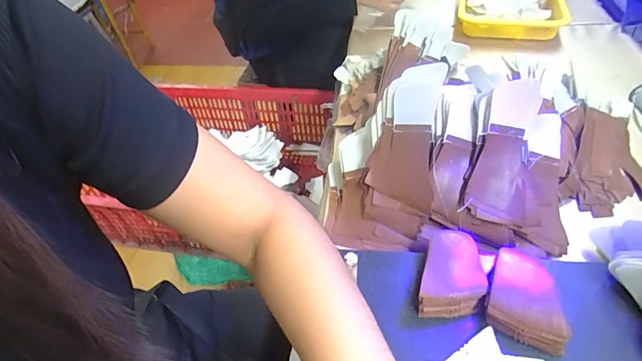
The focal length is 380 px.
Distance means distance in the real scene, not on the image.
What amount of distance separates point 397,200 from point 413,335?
149 mm

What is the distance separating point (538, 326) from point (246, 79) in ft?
3.25

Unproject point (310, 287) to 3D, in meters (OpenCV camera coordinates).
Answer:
(-0.007, 0.072, 0.252)

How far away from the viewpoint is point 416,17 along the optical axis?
0.60 m

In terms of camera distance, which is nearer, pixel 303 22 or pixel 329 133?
pixel 329 133

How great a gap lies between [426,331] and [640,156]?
1.329ft

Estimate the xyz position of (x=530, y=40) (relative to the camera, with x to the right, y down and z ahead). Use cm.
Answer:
(40.7, -27.1, 72.9)

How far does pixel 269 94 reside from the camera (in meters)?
1.00

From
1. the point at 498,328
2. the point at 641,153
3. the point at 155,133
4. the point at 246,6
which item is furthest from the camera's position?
the point at 246,6

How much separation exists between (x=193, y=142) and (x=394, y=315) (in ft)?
0.79

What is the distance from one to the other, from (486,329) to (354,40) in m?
0.62

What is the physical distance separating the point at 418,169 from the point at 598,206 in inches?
9.14

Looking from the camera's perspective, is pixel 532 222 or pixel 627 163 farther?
pixel 627 163

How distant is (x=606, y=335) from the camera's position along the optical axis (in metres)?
0.33

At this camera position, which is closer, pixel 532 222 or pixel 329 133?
pixel 532 222

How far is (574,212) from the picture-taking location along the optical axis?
45.9 cm

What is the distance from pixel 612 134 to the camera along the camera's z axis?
0.51m

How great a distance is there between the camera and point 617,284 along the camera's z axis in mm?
360

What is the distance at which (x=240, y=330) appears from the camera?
1.732 feet

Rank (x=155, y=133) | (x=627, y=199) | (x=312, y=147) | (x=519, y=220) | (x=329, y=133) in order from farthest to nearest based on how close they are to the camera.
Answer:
(x=312, y=147) → (x=329, y=133) → (x=627, y=199) → (x=519, y=220) → (x=155, y=133)

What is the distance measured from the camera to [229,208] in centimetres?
27.3

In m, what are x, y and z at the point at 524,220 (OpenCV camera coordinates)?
(0.216, 0.043, 0.401)

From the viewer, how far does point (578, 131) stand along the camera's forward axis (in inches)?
19.22
